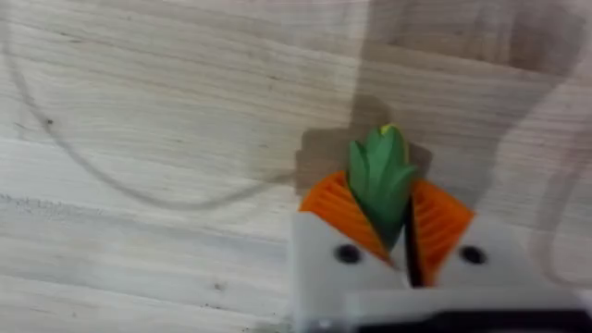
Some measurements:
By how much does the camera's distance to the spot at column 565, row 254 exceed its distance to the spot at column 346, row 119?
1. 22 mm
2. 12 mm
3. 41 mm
3
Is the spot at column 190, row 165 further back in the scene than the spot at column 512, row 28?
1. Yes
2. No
1
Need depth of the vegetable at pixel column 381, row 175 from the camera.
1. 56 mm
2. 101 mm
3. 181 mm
3
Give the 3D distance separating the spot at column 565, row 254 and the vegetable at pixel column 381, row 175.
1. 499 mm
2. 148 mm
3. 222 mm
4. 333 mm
2
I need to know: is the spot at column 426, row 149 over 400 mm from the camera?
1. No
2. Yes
1
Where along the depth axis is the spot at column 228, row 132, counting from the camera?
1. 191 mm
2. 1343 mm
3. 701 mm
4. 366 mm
1
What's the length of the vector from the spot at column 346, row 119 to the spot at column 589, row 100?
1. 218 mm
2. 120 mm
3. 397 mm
2
